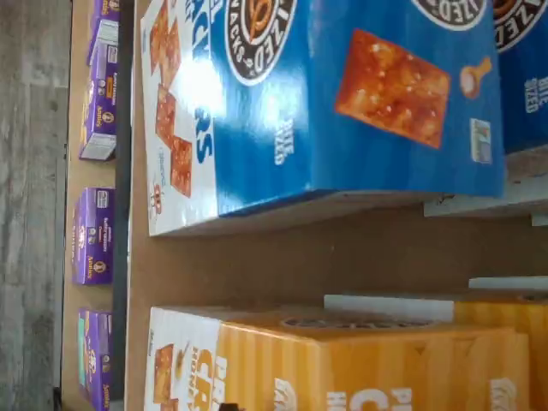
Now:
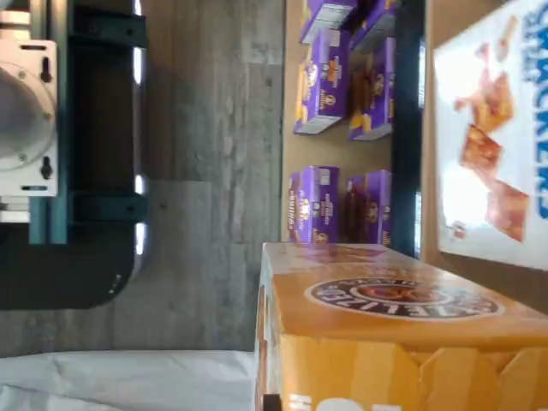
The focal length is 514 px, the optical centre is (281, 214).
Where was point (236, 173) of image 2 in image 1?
[13, 204]
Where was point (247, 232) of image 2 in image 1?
[25, 271]
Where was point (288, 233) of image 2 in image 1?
[71, 269]
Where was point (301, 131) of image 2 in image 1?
[86, 156]
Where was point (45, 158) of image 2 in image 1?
out of view
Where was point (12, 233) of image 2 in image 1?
out of view
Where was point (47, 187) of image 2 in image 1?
out of view
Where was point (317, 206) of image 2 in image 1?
[93, 232]
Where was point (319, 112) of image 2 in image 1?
[95, 130]
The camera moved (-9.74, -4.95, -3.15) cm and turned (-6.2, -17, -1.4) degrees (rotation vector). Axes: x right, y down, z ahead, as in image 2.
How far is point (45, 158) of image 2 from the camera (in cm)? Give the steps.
Same point in image 1: out of view, so can't triangulate
Estimated depth ≈ 63.3 cm
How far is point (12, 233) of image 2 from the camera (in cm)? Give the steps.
Same point in image 1: out of view, so can't triangulate
Estimated depth ≈ 69.4 cm
